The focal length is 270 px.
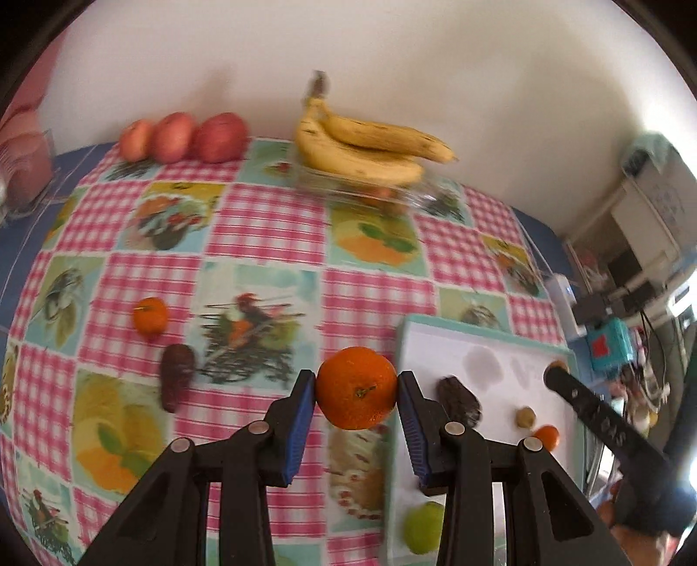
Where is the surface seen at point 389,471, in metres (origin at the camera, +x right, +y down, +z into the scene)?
(0.029, 0.132, 0.182)

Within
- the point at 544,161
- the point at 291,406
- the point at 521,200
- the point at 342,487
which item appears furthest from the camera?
the point at 521,200

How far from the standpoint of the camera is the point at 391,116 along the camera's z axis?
339 mm

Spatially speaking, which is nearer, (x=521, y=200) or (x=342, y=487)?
(x=342, y=487)

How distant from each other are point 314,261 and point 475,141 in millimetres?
368

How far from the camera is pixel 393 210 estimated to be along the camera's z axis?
32.8 centimetres

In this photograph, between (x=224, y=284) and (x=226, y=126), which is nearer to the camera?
(x=224, y=284)

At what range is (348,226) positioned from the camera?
11.88 inches

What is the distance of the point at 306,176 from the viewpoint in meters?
0.262

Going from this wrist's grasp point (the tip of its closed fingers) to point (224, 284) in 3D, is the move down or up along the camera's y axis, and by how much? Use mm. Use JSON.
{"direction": "up", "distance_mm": 56}

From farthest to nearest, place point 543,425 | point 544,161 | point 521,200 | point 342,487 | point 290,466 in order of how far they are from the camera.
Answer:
point 521,200, point 544,161, point 543,425, point 342,487, point 290,466

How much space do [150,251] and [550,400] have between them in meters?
0.524

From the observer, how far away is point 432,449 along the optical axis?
70 mm

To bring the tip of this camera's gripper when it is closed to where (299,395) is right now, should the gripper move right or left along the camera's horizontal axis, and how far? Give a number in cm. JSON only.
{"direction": "left", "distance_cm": 2.0}

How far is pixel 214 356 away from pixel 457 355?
0.236 metres

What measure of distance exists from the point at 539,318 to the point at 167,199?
53.3 cm

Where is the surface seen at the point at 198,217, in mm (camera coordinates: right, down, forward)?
(-172, -99, 251)

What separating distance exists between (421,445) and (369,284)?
207 millimetres

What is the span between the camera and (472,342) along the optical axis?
0.904 ft

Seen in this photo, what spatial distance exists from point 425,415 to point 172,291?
9.43 inches

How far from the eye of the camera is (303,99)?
31.0cm

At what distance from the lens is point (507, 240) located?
0.409 meters

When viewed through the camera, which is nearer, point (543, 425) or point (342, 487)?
point (342, 487)

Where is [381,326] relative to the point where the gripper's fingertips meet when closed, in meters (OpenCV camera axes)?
(0.028, -0.015, 0.127)

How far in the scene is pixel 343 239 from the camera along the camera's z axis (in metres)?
0.288

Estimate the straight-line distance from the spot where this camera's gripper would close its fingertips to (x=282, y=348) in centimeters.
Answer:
11.0

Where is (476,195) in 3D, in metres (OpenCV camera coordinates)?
(0.234, -0.211, 0.437)
